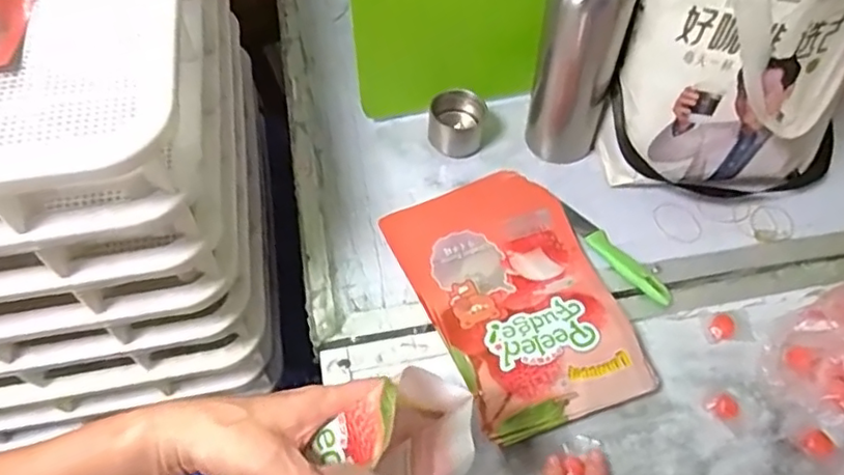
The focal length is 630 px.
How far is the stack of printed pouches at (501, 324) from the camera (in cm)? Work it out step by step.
Edge pixels: (455, 188), (576, 419)
True size ≈ 24.8 cm
Size in the image = √((576 - 455)² + (419 - 188)²) = 261 px
Distance from the camera = focal length × true size / size in the image = 630 × 24.8 / 261 = 59.9 cm
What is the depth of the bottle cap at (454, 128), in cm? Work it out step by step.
Edge pixels: (457, 88), (457, 158)
True size ≈ 7.8 cm
Size in the image = 158 - 88 = 70 px
Distance from the camera = focal length × true size / size in the image = 630 × 7.8 / 70 = 70.2 cm
